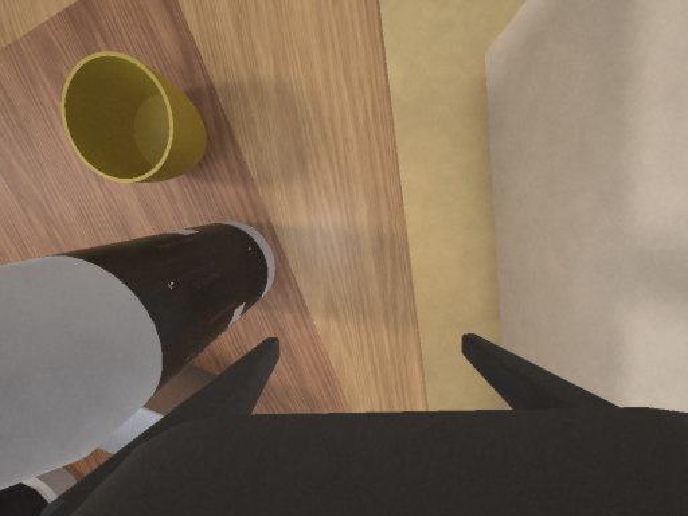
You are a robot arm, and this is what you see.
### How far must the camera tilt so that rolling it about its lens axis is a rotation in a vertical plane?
~75°

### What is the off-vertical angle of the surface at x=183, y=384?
~0°

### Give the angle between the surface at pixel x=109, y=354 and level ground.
~89°

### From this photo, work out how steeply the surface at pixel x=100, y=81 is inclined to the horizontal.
~87°

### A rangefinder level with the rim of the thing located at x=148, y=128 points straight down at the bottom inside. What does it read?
~4 cm

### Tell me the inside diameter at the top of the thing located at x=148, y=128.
~6 cm

